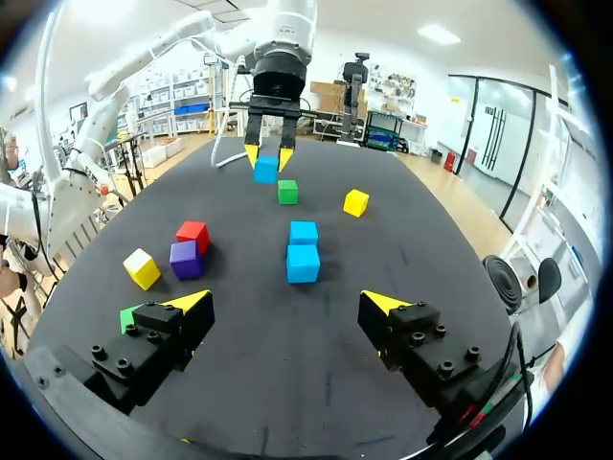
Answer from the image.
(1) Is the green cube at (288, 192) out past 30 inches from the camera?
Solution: no
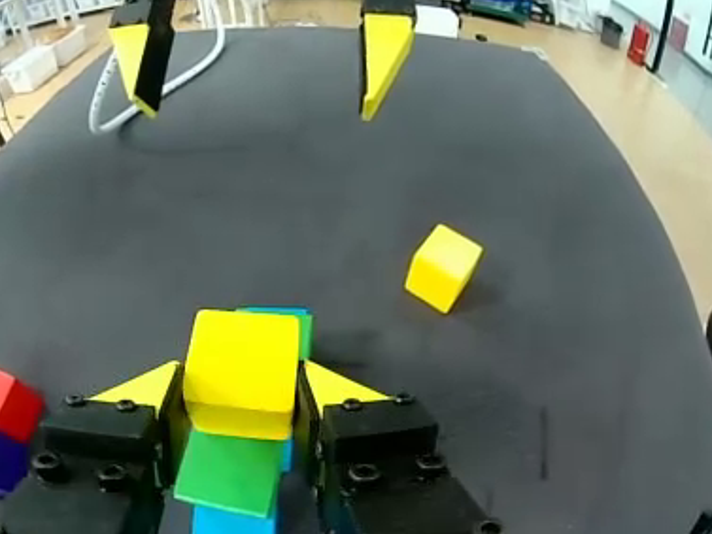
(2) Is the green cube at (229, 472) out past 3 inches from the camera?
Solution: yes
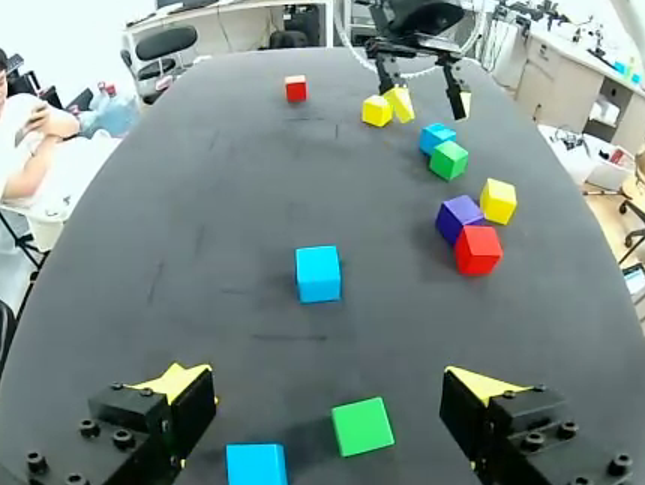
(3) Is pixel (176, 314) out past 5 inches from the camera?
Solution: yes
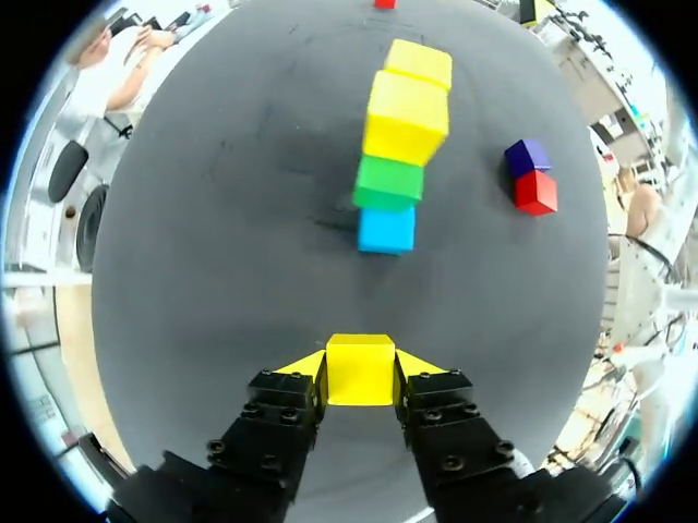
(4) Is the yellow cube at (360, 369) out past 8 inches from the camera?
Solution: no
